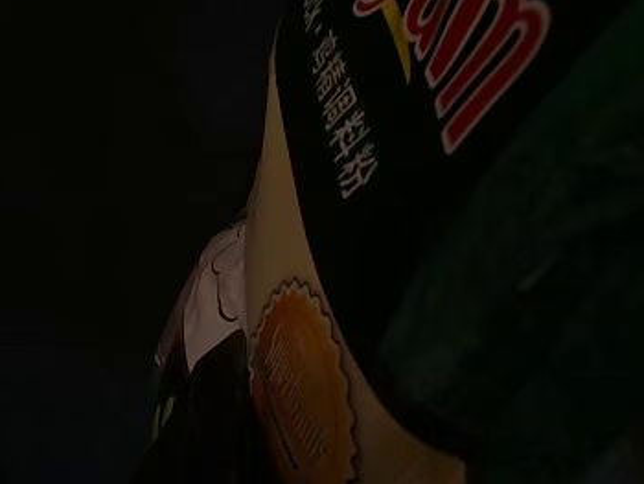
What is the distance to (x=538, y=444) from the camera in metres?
0.07

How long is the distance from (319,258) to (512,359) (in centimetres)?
2.2

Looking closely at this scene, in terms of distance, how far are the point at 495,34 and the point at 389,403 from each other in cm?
3.9

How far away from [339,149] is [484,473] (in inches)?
1.45

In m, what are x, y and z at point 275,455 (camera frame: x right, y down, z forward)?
(-0.005, 0.023, 0.080)

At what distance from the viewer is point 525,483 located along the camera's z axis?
7.3cm

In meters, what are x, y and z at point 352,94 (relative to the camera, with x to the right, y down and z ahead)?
(0.003, -0.016, 0.083)

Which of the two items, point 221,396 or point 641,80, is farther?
point 221,396

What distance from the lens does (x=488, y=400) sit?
72 mm

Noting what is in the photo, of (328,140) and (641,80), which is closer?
(641,80)

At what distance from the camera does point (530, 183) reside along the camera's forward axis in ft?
0.22

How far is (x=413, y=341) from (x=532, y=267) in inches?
0.61

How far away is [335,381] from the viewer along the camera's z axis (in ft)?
0.25

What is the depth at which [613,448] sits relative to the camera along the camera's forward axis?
71 mm

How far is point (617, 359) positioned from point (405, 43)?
0.04m

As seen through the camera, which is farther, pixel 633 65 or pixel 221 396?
pixel 221 396

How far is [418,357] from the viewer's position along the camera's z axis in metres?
0.08

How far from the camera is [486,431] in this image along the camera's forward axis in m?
0.07

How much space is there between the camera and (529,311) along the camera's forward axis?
0.07m

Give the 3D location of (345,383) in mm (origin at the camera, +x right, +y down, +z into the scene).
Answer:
(2, 14, 75)
